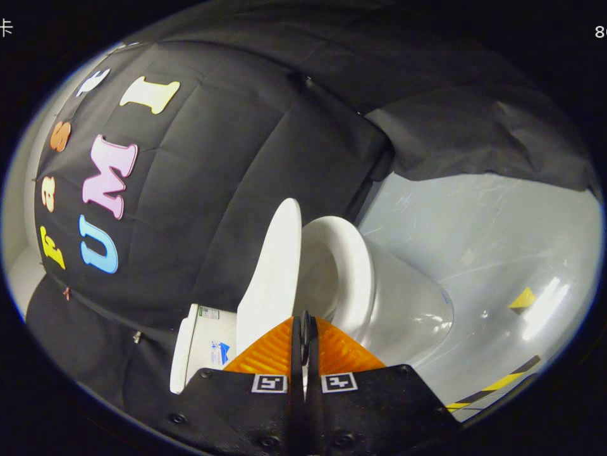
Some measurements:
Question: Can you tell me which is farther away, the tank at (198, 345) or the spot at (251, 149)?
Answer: the spot at (251, 149)

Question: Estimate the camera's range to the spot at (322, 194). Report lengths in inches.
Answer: 29.8 inches

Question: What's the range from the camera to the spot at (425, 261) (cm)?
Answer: 59.3 centimetres

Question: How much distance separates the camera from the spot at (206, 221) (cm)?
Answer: 70.9 centimetres

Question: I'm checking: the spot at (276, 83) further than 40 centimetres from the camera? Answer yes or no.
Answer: yes

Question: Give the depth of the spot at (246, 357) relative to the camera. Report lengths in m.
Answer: 0.080 metres

